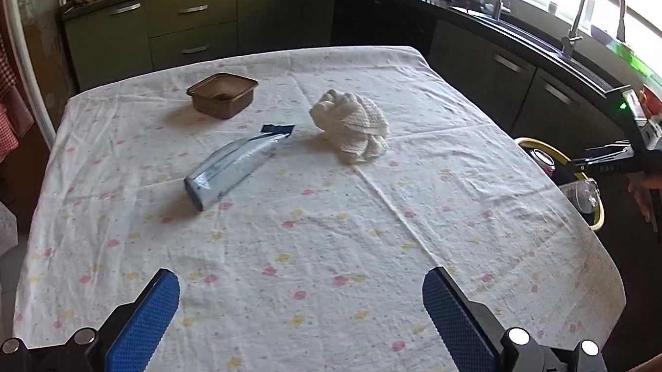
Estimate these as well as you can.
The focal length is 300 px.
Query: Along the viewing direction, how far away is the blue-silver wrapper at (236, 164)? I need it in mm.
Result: 249 mm
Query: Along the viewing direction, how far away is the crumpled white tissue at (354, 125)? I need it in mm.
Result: 291 mm
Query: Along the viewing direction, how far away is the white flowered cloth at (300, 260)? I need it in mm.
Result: 209 mm
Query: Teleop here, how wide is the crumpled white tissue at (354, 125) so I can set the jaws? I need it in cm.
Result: 8.7 cm
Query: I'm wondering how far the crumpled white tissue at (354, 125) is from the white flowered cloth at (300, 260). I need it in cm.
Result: 15.1 cm
